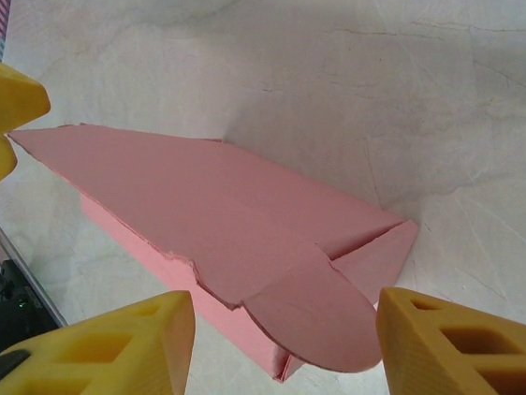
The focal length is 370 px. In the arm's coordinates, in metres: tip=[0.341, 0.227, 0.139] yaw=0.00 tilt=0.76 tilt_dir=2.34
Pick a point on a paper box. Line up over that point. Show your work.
Paper box: at (284, 259)
Where the gripper would land: (284, 310)
Gap right in the picture ≈ -0.010 m
Gap up in the picture ≈ 0.010 m
Picture right, in the arm's axes = (cos(yaw), sin(yaw)) = (cos(0.00), sin(0.00)) = (1.000, 0.000)
Picture up, in the arm's axes = (-sin(yaw), cos(yaw)) = (0.000, 1.000)
Move = gap right × picture right + gap up × picture up = -0.010 × (1.000, 0.000) + 0.010 × (0.000, 1.000) = (-0.010, 0.010) m
Target = tip + move = (0.341, 0.227) + (-0.010, 0.010) = (0.331, 0.237) m
Length of the move = √((-0.010)² + 0.010²) = 0.014 m
Lined up before the move (within 0.02 m)? 0.014 < 0.02, so yes
